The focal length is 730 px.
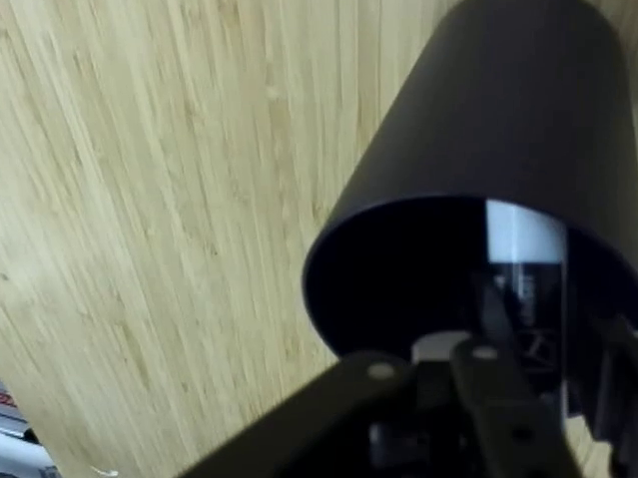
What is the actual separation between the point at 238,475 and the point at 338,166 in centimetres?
22.9

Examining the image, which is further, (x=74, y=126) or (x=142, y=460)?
(x=142, y=460)

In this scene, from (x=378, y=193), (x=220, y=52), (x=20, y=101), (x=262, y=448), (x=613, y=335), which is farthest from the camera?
(x=20, y=101)

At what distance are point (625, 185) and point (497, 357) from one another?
7.0cm

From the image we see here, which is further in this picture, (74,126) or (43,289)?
(43,289)

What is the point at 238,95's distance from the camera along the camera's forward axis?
1.003ft

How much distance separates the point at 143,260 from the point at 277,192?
11.0cm

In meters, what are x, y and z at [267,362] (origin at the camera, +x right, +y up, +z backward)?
(-0.030, -0.075, -0.448)

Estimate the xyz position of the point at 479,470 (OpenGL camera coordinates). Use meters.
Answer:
(0.021, -0.030, -0.095)

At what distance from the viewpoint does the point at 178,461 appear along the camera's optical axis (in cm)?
59.2

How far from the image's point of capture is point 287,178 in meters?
0.331

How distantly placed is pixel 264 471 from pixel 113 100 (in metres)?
0.263

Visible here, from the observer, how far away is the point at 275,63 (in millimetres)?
288

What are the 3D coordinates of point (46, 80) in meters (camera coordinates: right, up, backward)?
(-0.117, 0.069, -0.334)

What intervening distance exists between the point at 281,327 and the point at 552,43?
10.07 inches

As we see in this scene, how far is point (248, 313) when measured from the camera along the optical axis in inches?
16.37

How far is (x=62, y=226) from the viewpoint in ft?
1.349

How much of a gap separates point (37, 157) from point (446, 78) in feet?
0.819

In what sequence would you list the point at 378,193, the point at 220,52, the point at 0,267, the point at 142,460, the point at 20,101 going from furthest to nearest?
the point at 142,460 → the point at 0,267 → the point at 20,101 → the point at 220,52 → the point at 378,193

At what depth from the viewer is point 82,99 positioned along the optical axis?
0.336 meters

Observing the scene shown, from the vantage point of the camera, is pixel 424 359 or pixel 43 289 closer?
pixel 424 359

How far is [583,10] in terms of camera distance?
0.226 metres

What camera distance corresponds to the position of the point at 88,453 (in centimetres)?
63.5
